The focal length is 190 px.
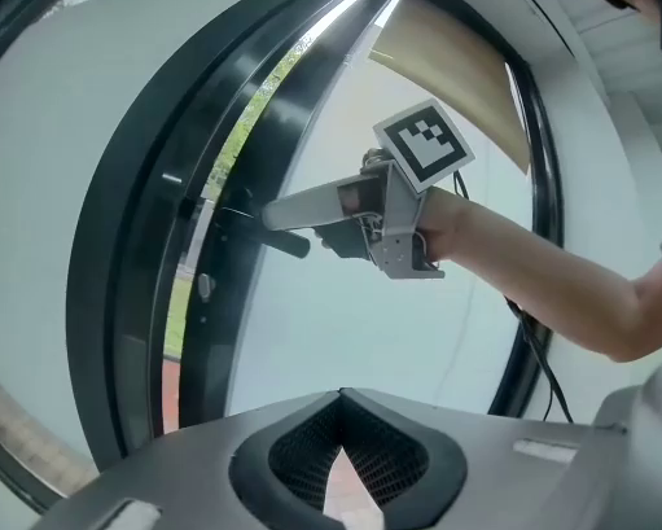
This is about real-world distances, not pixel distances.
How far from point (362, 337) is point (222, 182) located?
0.993 feet

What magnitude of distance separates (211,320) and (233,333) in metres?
0.034

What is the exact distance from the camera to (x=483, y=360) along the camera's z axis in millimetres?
355

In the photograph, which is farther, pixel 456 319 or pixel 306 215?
pixel 456 319

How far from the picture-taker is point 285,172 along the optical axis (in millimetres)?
266

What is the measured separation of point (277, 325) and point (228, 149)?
251 millimetres

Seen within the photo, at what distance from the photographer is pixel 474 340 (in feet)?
1.140

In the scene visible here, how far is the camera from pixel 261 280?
0.261 m

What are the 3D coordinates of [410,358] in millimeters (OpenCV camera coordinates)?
(142, 165, 309)

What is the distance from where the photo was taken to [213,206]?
8.81 inches

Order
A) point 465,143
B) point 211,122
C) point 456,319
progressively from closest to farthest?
1. point 465,143
2. point 211,122
3. point 456,319

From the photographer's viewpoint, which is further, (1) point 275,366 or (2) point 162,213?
(1) point 275,366

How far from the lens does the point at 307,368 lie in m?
0.270

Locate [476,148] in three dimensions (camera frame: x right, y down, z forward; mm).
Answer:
(352, -295, 380)

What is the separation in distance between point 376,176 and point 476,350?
0.428 m

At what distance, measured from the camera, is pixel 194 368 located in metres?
0.214

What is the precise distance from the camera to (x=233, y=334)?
9.40 inches

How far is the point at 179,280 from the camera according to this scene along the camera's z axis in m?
0.201

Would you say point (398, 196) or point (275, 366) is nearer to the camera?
point (398, 196)

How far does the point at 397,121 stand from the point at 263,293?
0.254m

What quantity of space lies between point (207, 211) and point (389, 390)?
0.398 metres

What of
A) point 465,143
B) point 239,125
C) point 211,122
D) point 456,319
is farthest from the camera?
point 456,319

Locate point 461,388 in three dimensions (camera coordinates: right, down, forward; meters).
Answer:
(0.297, 0.273, 0.338)
